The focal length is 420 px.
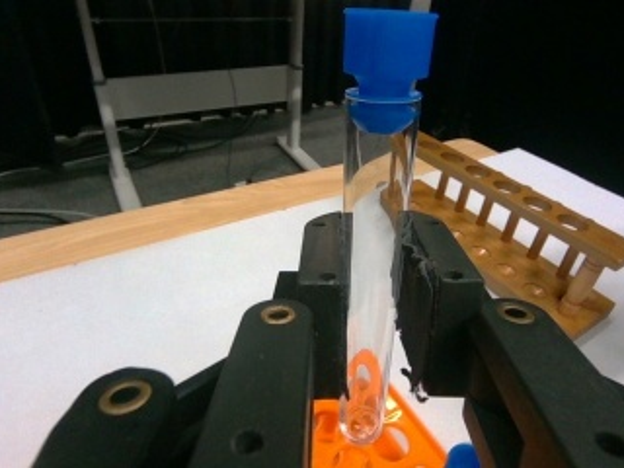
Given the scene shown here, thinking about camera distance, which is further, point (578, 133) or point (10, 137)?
point (10, 137)

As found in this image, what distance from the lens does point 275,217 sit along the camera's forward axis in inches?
17.42

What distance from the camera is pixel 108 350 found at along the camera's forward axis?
0.30 m

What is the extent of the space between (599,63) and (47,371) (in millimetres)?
1216

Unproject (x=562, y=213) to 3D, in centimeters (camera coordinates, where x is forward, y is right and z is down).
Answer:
(31.5, 19.2, -1.6)

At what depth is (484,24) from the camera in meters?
1.31

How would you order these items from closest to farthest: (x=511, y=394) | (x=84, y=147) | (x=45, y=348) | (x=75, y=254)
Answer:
(x=511, y=394) < (x=45, y=348) < (x=75, y=254) < (x=84, y=147)

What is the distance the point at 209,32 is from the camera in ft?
6.27

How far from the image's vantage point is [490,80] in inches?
51.51

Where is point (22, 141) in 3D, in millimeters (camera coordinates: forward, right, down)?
(1490, -992, -318)

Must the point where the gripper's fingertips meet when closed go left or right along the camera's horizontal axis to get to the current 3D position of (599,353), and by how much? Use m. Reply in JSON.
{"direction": "right", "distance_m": 0.207}

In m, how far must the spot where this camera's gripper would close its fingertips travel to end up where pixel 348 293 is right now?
0.03

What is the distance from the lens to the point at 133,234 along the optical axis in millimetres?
438

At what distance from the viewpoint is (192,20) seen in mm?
1744

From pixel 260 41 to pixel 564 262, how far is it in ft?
6.69

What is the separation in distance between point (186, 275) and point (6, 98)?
4.707ft

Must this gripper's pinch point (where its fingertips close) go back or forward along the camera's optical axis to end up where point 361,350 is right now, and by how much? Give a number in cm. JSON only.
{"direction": "back", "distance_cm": 2.5}

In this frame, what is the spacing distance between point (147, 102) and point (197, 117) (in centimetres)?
59.6

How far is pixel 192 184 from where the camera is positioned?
174.2 centimetres

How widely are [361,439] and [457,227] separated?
352mm

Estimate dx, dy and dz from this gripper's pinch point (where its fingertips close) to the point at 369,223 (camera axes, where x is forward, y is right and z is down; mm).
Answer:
(-39, -5, -10)

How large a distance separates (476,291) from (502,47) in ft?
4.67

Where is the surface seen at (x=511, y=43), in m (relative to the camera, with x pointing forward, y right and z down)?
(1.216, 0.589, -0.561)

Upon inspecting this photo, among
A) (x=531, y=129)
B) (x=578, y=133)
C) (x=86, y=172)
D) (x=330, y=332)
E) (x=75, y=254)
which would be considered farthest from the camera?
(x=86, y=172)

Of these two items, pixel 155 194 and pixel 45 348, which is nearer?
pixel 45 348

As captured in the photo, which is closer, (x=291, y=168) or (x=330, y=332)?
(x=330, y=332)

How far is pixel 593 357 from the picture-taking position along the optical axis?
31.0 cm
